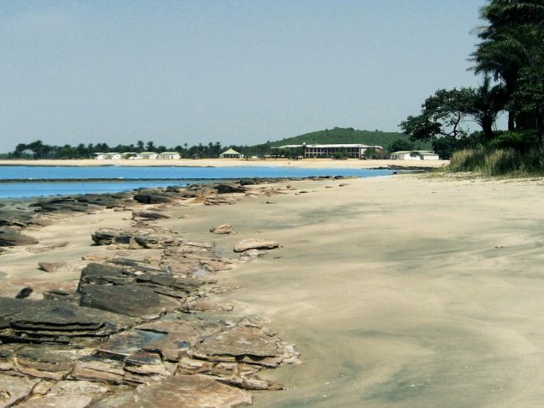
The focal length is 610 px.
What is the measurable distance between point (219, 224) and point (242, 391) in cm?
894

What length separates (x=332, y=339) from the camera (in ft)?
15.1

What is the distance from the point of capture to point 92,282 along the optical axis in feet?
20.2

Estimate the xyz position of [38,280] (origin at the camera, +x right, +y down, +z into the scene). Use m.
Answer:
(-2.54, 0.83, 6.68)

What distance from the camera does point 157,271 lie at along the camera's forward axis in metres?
6.96

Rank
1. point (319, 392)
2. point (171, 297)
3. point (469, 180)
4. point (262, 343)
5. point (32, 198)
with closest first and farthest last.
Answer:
point (319, 392), point (262, 343), point (171, 297), point (469, 180), point (32, 198)

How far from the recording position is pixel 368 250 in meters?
7.79

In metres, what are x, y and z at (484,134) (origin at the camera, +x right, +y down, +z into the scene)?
(11.75, -3.87, 33.66)

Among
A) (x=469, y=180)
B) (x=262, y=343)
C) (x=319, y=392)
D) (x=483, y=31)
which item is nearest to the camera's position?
(x=319, y=392)

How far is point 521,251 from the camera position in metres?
6.78

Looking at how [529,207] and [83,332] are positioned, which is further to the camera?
[529,207]

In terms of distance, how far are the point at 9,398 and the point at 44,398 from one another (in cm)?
19

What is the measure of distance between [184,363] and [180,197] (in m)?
16.8

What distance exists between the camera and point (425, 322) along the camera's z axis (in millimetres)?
4765

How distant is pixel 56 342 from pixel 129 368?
0.69m

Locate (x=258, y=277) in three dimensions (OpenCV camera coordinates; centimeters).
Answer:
(-15, 82, 688)

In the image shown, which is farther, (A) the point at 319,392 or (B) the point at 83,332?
(B) the point at 83,332

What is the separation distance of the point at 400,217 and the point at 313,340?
6227 mm

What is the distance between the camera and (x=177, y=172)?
2708 inches

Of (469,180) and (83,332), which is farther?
(469,180)

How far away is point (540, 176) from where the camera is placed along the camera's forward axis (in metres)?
17.7

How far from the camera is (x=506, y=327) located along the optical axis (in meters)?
4.48

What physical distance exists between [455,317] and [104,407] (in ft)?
9.00
